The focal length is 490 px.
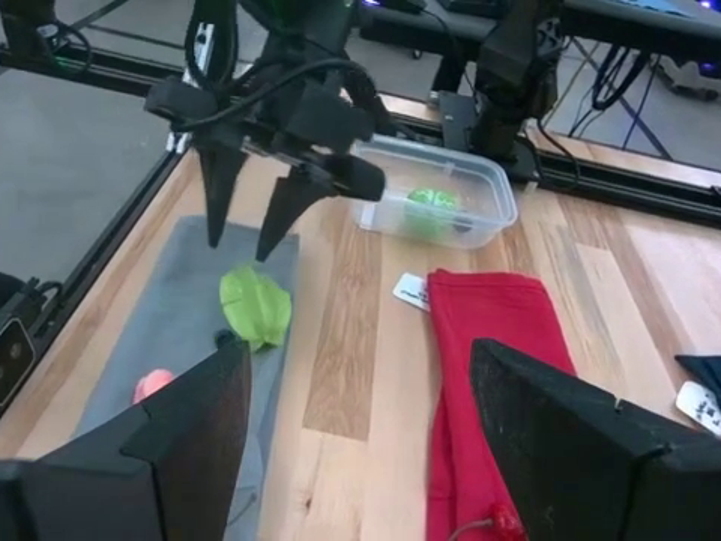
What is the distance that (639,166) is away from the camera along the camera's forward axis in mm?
754

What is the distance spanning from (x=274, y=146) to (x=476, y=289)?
8.97 inches

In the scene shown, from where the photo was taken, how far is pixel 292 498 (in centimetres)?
29.2

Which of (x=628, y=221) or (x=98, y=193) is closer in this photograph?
(x=628, y=221)

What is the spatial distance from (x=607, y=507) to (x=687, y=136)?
13.660 feet

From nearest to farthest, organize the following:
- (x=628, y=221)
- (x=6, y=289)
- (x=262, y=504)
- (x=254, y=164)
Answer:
1. (x=262, y=504)
2. (x=6, y=289)
3. (x=254, y=164)
4. (x=628, y=221)

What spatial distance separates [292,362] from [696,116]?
14.712ft

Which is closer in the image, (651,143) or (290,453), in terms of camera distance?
(290,453)

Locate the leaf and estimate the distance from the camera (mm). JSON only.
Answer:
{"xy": [254, 305], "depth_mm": 351}

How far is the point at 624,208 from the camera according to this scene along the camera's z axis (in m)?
0.667

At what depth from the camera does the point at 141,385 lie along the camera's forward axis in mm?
297

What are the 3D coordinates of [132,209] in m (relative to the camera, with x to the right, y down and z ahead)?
(-0.216, -0.058, 0.444)

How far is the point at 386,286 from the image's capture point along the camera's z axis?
45.1 centimetres

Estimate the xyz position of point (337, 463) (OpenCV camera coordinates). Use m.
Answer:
(-0.016, 0.126, 0.315)

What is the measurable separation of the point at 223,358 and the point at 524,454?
5.7 centimetres

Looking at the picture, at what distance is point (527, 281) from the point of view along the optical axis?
473 mm

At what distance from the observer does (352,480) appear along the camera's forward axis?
1.018ft

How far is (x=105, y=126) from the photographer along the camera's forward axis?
80.14 inches
